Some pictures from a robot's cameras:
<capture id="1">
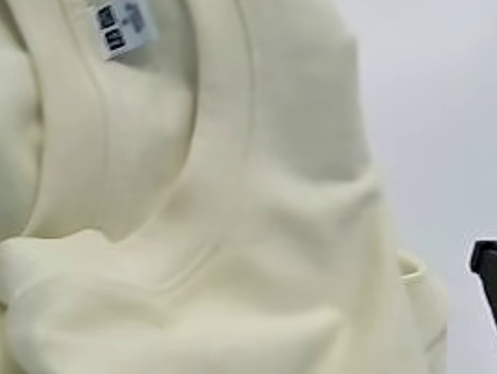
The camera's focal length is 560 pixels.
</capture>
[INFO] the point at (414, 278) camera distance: 180 mm.
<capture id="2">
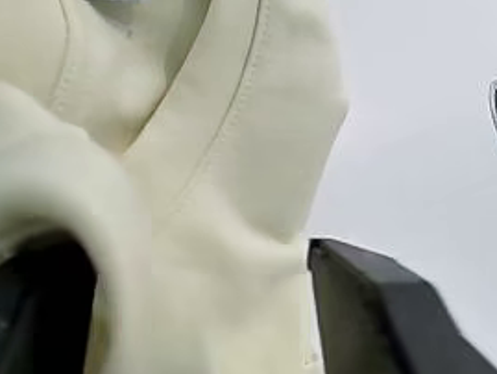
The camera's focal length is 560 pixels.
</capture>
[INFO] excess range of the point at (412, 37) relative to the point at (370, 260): 239 mm.
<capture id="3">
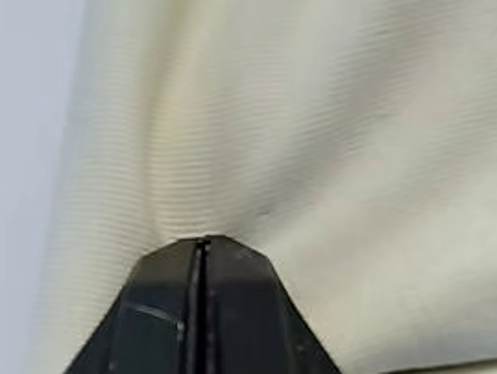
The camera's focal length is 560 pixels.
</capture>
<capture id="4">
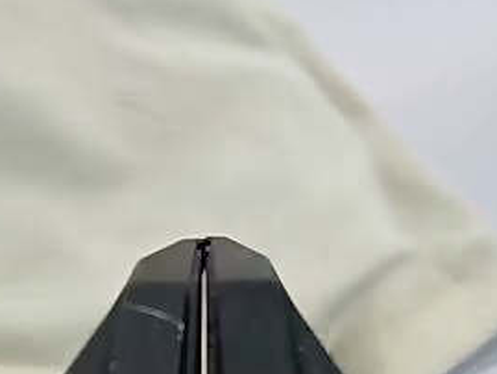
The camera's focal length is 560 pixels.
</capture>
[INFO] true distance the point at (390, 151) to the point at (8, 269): 110 mm.
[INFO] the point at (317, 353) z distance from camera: 67 mm.
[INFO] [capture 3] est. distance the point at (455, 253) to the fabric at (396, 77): 29 mm.
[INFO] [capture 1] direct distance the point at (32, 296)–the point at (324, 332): 74 mm.
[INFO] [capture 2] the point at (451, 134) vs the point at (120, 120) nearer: The point at (120, 120).
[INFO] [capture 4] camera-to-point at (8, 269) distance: 125 mm.
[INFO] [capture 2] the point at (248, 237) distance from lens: 138 mm.
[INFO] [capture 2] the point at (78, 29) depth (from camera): 118 mm.
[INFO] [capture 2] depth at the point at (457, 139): 334 mm.
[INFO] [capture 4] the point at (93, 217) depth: 138 mm.
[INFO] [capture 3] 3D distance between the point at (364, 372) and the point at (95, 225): 49 mm.
